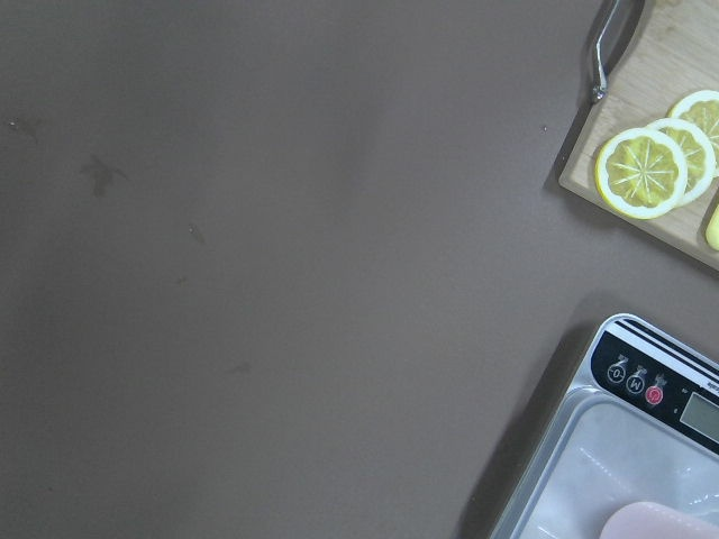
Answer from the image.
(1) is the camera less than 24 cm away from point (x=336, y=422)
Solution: No
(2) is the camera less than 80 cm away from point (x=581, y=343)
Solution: Yes
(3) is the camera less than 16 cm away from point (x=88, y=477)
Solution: No
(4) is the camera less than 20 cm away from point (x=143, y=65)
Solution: No
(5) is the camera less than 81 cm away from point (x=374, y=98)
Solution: Yes
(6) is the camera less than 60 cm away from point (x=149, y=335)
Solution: Yes
